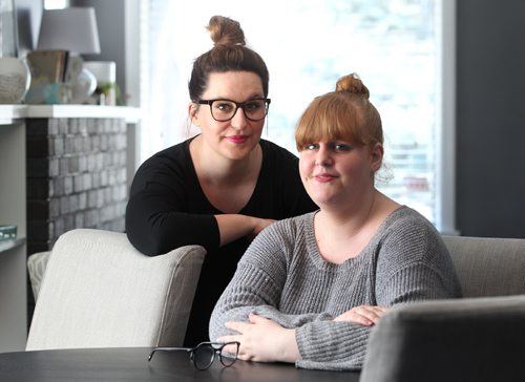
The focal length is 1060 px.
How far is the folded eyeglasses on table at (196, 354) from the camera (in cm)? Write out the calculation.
Opposite edges: (148, 356), (237, 356)
Real span: about 15.7 cm
Span in pixels = 237 - 148 = 89 px
Depth = focal length * real span / span in pixels = 1060 * 15.7 / 89 = 187.0 cm
